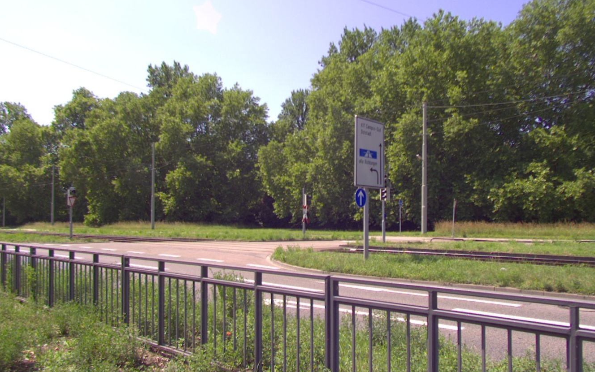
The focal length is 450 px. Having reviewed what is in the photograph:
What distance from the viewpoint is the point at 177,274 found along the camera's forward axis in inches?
500

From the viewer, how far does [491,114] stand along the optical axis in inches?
1944

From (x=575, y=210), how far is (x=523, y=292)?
34.1m

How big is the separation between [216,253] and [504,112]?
34976 mm

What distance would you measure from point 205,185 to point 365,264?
188 ft

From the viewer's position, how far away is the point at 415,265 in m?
12.3

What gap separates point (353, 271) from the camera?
41.7 feet

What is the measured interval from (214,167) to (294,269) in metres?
64.4

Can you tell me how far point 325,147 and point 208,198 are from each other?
25.4 metres

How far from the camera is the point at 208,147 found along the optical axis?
72588mm

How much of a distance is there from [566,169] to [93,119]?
67.6 m

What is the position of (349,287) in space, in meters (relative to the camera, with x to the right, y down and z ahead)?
(1.25, 2.38, 10.65)

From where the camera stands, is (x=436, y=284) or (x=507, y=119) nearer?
(x=436, y=284)

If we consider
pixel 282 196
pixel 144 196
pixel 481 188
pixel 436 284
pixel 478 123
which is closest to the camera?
pixel 436 284

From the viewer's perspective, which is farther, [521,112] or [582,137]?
[521,112]

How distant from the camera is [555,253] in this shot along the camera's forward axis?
1749 centimetres

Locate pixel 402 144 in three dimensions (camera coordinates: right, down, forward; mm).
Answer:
(9912, -3721, 42389)

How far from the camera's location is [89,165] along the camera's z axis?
221 feet

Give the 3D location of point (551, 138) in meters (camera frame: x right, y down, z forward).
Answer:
(21.95, -4.00, 38.78)

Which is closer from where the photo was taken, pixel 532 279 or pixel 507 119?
pixel 532 279

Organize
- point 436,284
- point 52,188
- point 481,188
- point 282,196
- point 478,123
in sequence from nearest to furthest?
point 436,284, point 481,188, point 478,123, point 282,196, point 52,188

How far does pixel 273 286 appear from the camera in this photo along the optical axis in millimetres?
10416

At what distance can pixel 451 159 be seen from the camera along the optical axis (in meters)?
48.2
